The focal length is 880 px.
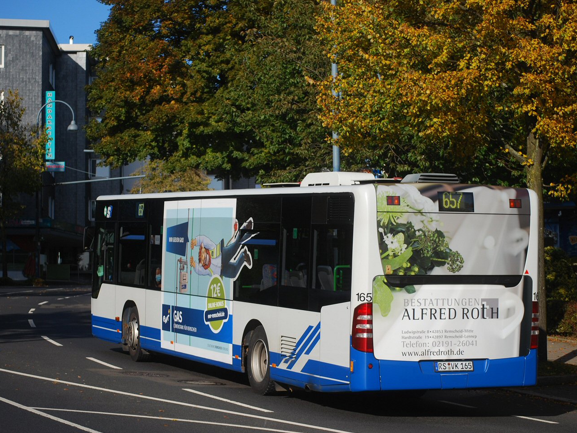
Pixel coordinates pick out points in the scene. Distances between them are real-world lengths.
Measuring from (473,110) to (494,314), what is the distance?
5514 millimetres

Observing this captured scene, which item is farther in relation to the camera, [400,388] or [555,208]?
[555,208]

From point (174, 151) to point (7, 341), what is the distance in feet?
58.6

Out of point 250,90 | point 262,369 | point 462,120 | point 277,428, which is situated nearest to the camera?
point 277,428

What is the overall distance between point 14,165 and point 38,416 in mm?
41806

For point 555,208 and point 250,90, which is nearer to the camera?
point 250,90

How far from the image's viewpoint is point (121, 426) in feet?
31.8

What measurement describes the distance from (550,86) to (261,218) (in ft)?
17.2

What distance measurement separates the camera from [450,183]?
11.0 meters

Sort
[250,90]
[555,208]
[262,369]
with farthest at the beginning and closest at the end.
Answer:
[555,208]
[250,90]
[262,369]

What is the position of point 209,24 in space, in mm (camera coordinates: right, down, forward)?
(-3203, -7738, 35464)

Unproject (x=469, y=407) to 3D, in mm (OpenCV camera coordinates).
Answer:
(2450, 2591, 11840)

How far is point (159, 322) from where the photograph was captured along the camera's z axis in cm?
1562

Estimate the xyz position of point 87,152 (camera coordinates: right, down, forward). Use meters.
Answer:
(-16.59, -5.29, 72.85)

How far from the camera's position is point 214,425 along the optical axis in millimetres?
9861

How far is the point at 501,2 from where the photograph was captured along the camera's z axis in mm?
14902

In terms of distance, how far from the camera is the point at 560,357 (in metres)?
17.0

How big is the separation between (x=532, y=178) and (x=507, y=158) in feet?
23.8

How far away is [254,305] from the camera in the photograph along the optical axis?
12.7 m

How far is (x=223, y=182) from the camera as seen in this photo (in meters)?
57.8

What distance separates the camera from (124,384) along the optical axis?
43.1 ft

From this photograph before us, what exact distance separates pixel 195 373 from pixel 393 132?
5.78 meters

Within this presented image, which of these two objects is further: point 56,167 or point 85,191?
point 85,191
